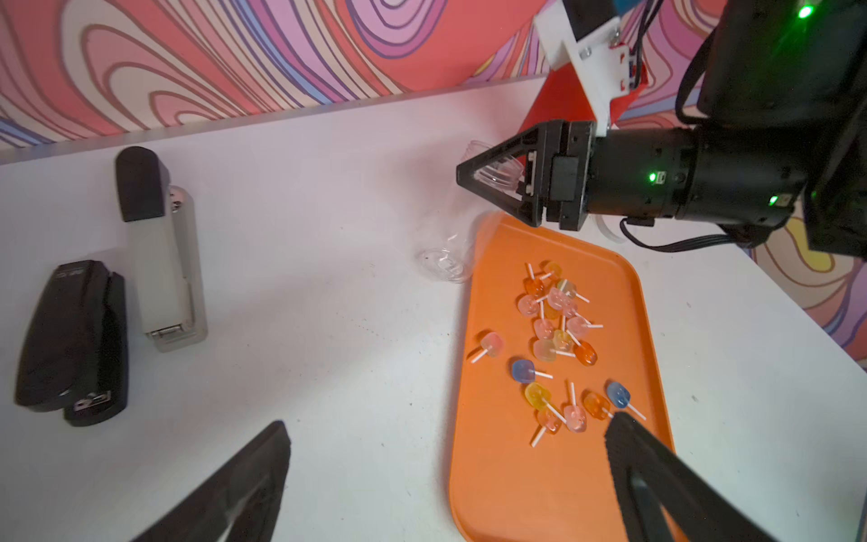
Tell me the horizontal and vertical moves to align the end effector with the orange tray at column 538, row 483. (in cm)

Right 8.8 cm; down 18.1 cm.

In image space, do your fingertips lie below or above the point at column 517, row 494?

Above.

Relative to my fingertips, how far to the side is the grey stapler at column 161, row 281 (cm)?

Left 19.7 cm.

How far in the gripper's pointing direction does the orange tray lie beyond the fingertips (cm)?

8.8 cm.

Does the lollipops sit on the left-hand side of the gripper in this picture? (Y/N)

N.

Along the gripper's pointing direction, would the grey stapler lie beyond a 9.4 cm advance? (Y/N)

Y.

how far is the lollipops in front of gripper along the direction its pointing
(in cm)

19.2 cm.

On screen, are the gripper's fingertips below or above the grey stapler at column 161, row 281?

Below.

